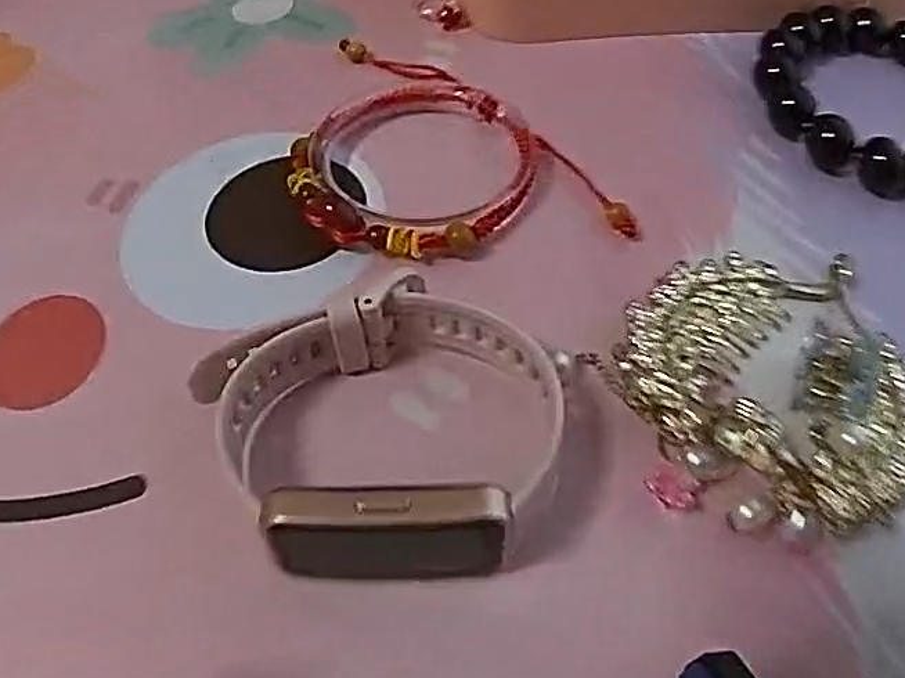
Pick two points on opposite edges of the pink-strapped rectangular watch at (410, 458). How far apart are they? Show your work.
Physical size ≈ 5.9 cm
Edges: (341, 298), (462, 576)
Apparent size = √((462 - 341)² + (576 - 298)²) = 303 px
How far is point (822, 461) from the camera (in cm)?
14.9
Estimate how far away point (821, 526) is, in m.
0.148
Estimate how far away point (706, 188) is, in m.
0.197
